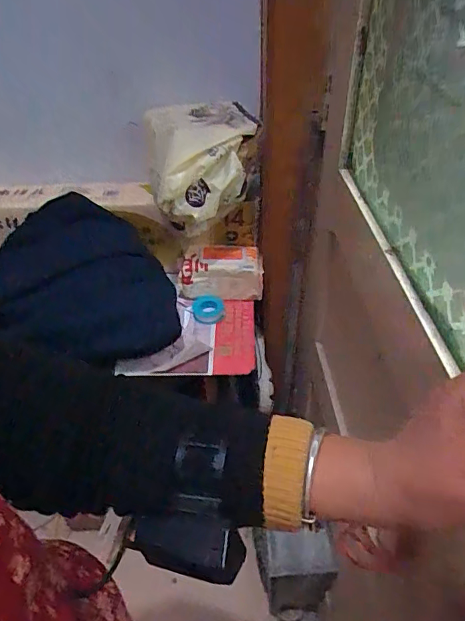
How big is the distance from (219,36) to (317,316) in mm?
614

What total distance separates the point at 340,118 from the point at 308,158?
0.453 ft

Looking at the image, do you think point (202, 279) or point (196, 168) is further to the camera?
point (202, 279)

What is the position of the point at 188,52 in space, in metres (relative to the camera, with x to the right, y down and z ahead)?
(-0.079, -0.470, 0.839)

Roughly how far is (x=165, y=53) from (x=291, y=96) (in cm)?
29.4

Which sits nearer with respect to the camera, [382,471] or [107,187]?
[382,471]

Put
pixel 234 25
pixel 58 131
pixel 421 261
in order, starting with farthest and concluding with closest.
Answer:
pixel 58 131, pixel 234 25, pixel 421 261

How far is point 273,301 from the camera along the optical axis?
1.090 meters

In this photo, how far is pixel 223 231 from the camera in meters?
0.977

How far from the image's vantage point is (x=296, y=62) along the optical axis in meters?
0.669

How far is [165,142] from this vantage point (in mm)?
807

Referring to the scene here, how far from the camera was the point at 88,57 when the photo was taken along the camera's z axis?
0.955m

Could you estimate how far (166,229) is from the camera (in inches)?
36.34

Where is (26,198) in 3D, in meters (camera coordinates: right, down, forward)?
(-0.413, -0.225, 0.924)

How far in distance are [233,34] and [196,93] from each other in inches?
7.92

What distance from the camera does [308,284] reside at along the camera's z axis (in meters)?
1.053

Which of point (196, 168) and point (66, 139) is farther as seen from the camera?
point (66, 139)

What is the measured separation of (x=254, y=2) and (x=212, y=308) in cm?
51.6

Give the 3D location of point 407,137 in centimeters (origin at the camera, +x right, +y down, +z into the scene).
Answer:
(19.1, -18.9, 50.2)

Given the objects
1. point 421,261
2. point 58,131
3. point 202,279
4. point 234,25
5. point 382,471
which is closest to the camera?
point 382,471

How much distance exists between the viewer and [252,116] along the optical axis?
2.746ft

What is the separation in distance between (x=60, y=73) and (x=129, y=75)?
0.498 ft

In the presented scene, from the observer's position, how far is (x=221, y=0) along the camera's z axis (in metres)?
0.683
